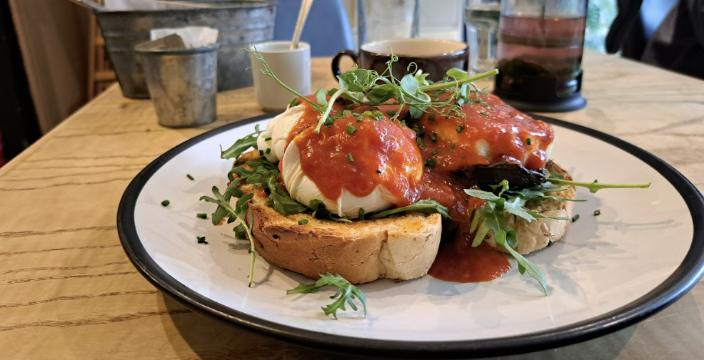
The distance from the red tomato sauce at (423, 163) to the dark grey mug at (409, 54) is 229 millimetres.
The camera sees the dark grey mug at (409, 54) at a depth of 512 millimetres.
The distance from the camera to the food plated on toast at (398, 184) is 286 millimetres.
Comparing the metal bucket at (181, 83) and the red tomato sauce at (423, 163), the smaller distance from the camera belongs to the red tomato sauce.
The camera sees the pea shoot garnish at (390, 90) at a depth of 329 millimetres.
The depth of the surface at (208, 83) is 516 millimetres.
